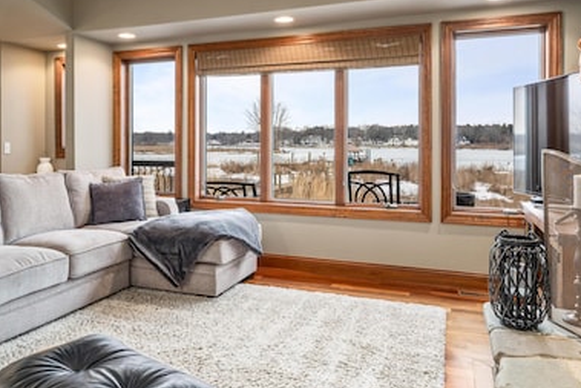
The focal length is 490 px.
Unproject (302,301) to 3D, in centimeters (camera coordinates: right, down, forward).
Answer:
(8, 79, 371)

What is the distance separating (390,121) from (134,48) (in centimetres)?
292

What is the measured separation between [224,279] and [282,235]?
3.63 feet

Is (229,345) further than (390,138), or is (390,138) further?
(390,138)

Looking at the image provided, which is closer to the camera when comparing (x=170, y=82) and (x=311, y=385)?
(x=311, y=385)

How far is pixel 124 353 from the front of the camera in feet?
6.02

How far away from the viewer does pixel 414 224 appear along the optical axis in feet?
14.4

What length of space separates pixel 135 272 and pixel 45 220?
0.83 meters

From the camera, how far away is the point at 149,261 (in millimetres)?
3763

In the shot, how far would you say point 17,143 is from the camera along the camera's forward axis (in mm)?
5373

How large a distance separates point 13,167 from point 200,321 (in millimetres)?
3507

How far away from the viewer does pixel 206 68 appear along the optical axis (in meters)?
4.94

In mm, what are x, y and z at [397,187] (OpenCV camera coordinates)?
(962, -67, 4586)

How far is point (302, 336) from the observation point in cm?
305

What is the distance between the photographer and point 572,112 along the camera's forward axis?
2.95 metres

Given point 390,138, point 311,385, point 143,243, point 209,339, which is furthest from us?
point 390,138

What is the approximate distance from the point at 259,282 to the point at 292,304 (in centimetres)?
70

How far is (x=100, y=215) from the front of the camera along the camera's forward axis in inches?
166

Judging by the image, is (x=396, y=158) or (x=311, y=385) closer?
(x=311, y=385)

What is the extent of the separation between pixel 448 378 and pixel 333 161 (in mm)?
2482

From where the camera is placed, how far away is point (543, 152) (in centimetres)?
255

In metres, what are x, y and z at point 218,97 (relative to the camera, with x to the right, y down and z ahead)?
(-0.77, -1.03, 5.06)

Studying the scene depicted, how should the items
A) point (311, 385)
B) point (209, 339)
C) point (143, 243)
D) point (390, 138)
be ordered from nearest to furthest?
point (311, 385)
point (209, 339)
point (143, 243)
point (390, 138)
